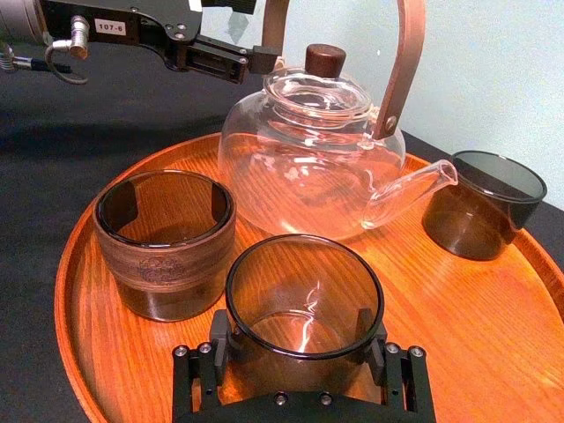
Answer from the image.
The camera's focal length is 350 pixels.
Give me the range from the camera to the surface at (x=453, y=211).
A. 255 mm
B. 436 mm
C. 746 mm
A.

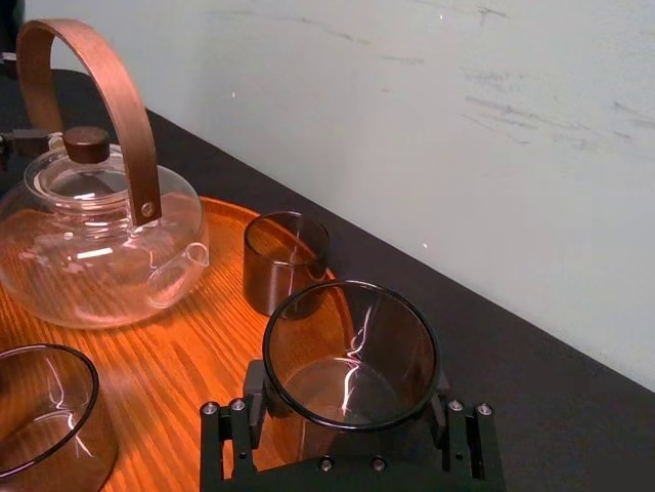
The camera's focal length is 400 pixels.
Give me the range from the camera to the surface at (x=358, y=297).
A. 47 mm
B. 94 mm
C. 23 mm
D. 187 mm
D.

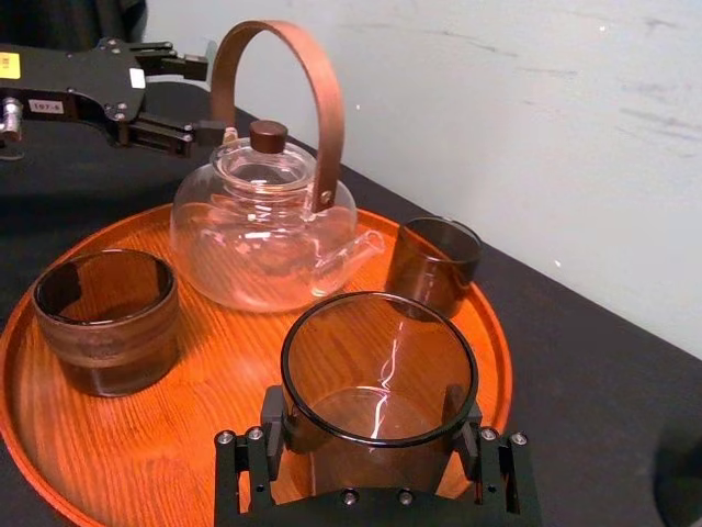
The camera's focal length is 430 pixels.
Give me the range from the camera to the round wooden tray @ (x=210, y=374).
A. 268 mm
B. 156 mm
A.

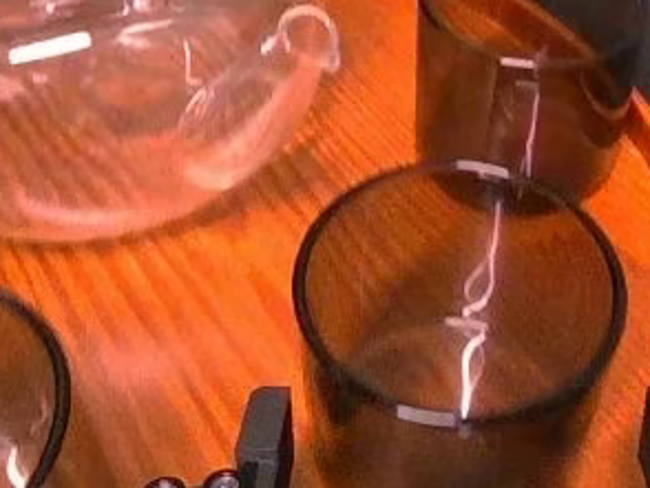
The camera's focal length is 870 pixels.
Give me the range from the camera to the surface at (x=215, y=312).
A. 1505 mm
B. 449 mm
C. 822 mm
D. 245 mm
D.

